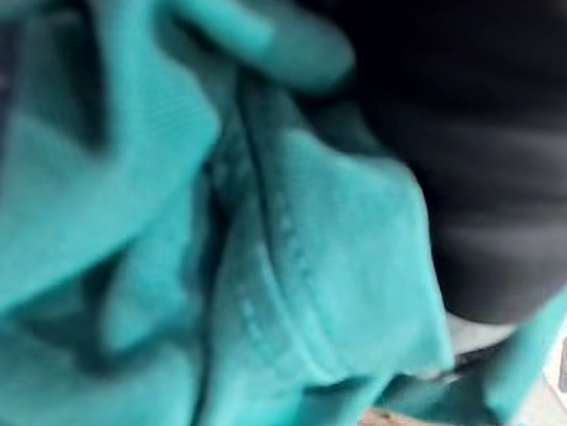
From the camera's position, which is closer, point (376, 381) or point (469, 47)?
point (469, 47)

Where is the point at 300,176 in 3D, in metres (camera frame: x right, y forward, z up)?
(0.003, 0.062, 0.005)

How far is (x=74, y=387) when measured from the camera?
0.07 m

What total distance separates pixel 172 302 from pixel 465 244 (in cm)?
4.5

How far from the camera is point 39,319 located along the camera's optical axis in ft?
0.23

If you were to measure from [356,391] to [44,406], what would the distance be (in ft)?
0.17

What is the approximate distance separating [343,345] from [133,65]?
0.153 feet

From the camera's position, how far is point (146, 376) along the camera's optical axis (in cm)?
6.6

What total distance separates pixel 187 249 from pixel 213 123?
0.061 ft

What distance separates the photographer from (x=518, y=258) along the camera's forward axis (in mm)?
65

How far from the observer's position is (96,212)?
0.06 metres

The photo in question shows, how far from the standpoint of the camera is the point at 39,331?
0.227ft

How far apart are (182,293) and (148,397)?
17 millimetres

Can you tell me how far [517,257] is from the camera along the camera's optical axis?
6.4cm

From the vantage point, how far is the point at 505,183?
59 mm

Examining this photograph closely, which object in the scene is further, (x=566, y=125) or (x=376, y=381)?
(x=376, y=381)

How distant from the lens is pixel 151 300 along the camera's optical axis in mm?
65

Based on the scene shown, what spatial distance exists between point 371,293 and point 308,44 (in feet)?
0.12

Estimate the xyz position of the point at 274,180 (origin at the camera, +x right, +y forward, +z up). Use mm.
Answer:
(-1, 63, 4)

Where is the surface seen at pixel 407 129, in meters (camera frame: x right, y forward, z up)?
(0.018, 0.063, 0.011)
